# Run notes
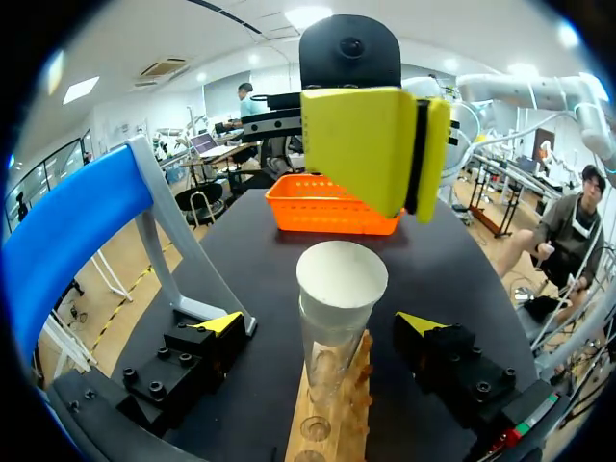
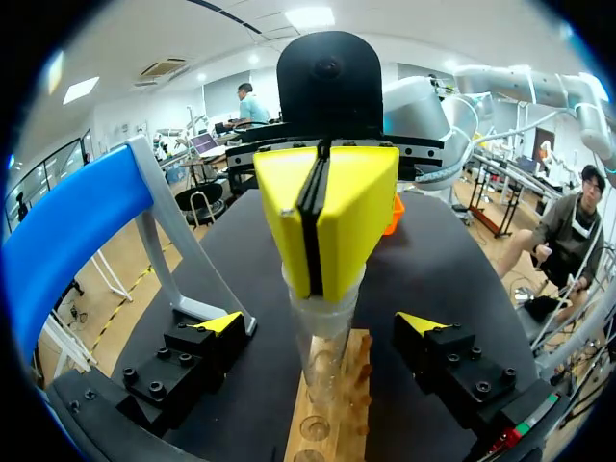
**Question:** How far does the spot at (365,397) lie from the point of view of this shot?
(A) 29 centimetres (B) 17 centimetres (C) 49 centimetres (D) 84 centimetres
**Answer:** B

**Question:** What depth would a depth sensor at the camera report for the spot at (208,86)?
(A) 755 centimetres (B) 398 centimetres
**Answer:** B

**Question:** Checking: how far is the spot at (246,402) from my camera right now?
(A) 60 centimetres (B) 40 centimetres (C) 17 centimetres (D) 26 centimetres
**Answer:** C

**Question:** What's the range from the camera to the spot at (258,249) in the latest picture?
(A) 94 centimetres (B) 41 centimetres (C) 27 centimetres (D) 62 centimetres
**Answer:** B

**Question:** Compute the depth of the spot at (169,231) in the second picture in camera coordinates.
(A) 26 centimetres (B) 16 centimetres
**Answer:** B

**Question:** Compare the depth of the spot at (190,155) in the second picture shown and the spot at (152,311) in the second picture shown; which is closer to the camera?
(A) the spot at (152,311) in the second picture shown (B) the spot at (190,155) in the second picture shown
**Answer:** A

